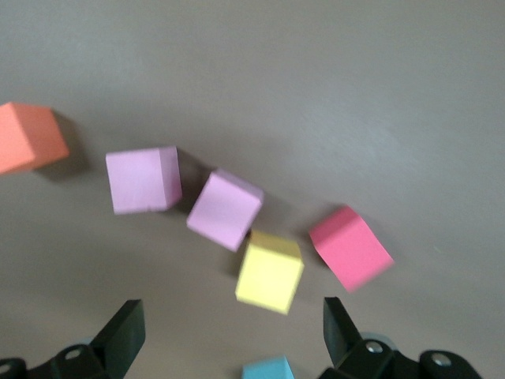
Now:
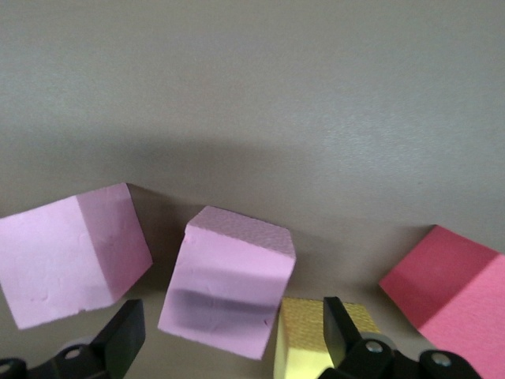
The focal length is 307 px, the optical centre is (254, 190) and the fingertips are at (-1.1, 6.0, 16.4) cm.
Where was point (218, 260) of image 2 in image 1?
[222, 194]
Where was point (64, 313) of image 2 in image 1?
[139, 206]
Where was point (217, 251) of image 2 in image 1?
[223, 190]
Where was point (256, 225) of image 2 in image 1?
[246, 183]
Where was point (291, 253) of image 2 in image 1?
[260, 199]
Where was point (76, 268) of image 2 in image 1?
[151, 186]
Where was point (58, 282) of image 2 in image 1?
[140, 192]
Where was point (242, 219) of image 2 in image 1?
[239, 178]
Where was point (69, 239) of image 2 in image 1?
[150, 171]
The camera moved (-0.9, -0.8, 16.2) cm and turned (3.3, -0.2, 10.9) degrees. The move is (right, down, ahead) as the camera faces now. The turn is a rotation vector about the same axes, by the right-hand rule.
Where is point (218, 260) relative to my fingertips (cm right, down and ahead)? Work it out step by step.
Same point in image 1: (222, 194)
Lens distortion: small
Corrected for the turn = (222, 194) rotated by (-3.3, 0.2, -10.9) degrees = (226, 218)
Parallax in y = 218 − 260 = -42 px
Pixels from centre = 218 − 190 = 28 px
Depth = (focal length × move down − pixels from centre × move ahead) / parallax = (307 × (-0.8) − 28 × 16.2) / (-42) = (-245.6 − 453.6) / (-42) = -699.2 / (-42) = 16.6 cm
Right of the camera = (x − centre x) × depth / focal length = (218 − 254) × 16.6 / 307 = -1.9 cm
Down from the camera = (y − centre y) × depth / focal length = (260 − 190) × 16.6 / 307 = 3.8 cm
From the fingertips = (right, down, depth) − fingertips = (-1.9, 3.8, 16.6) − (-1.1, 6.0, 16.4) = (-0.8, -2.2, 0.2) cm
Between the fingers? no
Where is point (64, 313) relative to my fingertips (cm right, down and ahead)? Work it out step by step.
Same point in image 1: (139, 206)
Lens distortion: small
Corrected for the turn = (139, 206) rotated by (-3.3, 0.2, -10.9) degrees = (146, 245)
Parallax in x = 146 − 64 = 82 px
Pixels from centre = 146 − 254 = -108 px
Depth = (focal length × move right − pixels from centre × move ahead) / parallax = (307 × (-0.9) − (-108) × 16.2) / 82 = (-276.3 − (-1749.6)) / 82 = 1473.3 / 82 = 18.0 cm
Right of the camera ≈ -11.4 cm
Down from the camera ≈ 7.2 cm
From the fingertips = (right, down, depth) − fingertips = (-11.4, 7.2, 18.0) − (-1.1, 6.0, 16.4) = (-10.3, 1.2, 1.6) cm
Between the fingers? no
